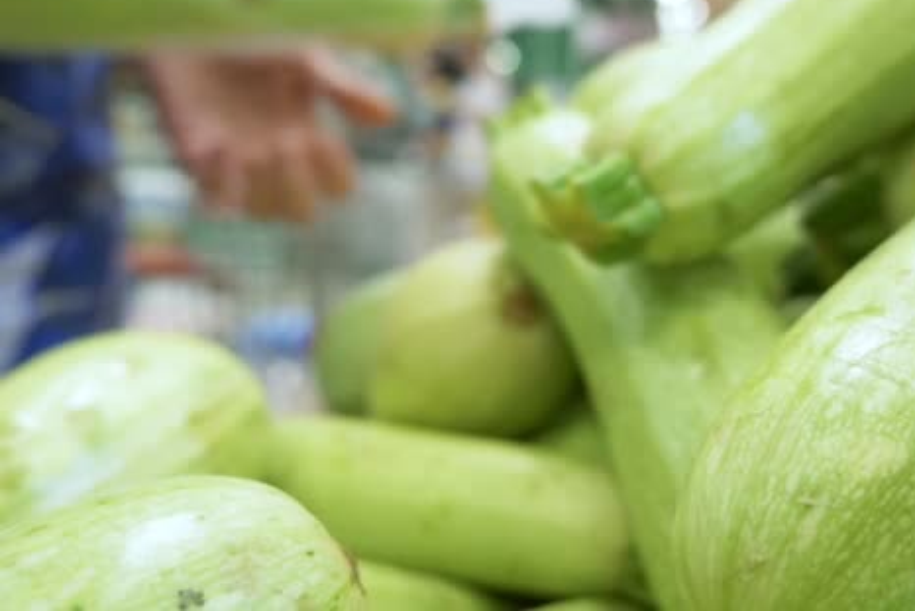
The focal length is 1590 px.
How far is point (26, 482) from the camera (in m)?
0.53
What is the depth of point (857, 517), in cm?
48.2
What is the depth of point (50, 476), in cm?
52.9
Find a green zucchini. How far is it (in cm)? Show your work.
Position in the image: (458, 503)
Edge pixels: (269, 456), (627, 551)
Size in pixels = sqrt((627 - 269)^2 + (551 - 456)^2) = 370 px
Actual size ≈ 14.0 cm
Distance = focal length * actual size / size in pixels = 1590 * 14.0 / 370 = 60.2 cm
